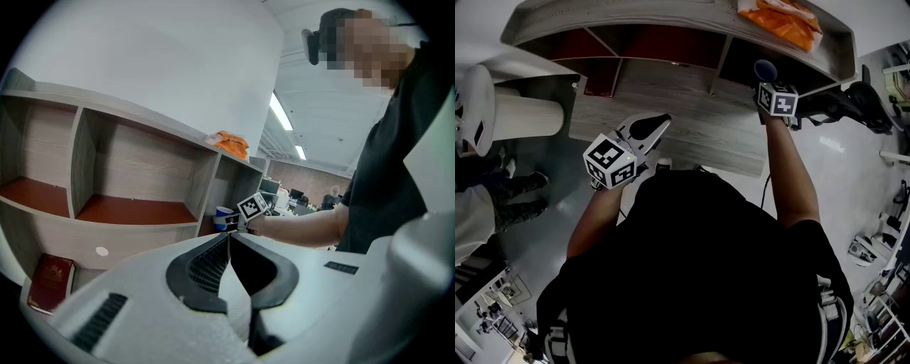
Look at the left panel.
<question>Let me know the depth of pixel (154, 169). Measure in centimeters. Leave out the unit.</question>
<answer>29.0</answer>
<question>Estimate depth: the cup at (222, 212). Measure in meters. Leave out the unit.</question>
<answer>0.399</answer>
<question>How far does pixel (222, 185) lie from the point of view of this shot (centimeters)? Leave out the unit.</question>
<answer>49.8</answer>
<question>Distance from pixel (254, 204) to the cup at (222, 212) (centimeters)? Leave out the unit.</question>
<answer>13.5</answer>
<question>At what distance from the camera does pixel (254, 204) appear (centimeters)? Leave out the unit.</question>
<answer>32.4</answer>
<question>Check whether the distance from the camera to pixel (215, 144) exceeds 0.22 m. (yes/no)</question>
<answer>yes</answer>
